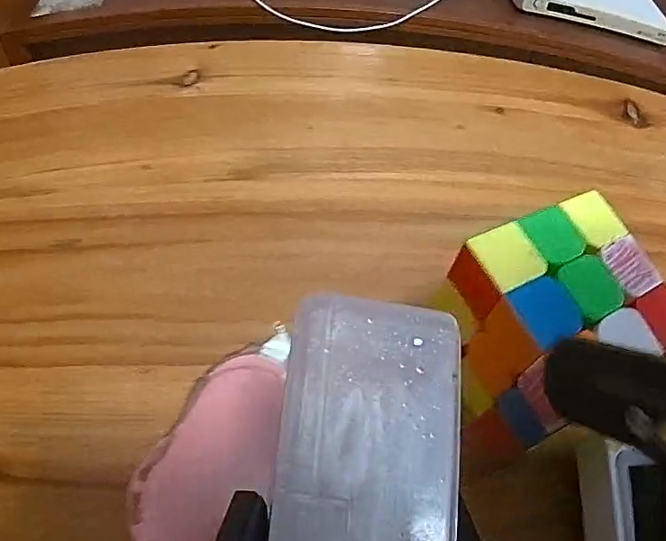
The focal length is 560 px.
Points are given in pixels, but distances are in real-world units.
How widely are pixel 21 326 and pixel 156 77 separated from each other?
0.418 feet

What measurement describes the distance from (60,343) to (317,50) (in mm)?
174

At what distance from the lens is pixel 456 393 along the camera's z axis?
96mm

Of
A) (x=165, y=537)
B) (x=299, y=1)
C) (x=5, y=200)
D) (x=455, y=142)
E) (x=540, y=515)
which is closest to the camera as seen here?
(x=165, y=537)

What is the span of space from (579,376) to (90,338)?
0.479 ft

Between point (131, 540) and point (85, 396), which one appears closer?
point (131, 540)

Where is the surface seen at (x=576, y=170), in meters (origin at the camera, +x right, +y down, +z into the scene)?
(0.107, -0.048, 0.229)

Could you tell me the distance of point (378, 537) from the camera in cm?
7.9

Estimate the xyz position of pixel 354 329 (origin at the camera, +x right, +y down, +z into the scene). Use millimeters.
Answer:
(4, 10, 97)

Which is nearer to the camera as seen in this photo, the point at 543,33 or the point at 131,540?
the point at 131,540

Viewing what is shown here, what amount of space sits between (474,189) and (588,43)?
75.9 cm

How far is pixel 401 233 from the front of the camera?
0.200 metres

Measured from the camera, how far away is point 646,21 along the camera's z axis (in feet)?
2.610

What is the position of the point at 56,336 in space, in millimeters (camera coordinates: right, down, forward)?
(-93, 19, 169)

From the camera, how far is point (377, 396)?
9.1 cm

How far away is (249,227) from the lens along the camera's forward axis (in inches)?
7.72

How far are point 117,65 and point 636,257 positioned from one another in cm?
23.1

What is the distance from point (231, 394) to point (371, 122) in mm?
134

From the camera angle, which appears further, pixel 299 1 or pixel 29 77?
pixel 299 1

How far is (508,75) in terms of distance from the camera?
0.258 m

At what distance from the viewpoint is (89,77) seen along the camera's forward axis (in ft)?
0.766

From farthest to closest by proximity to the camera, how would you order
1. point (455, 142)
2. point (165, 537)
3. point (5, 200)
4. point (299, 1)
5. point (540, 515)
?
point (299, 1)
point (455, 142)
point (5, 200)
point (540, 515)
point (165, 537)

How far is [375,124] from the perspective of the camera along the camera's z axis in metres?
0.228
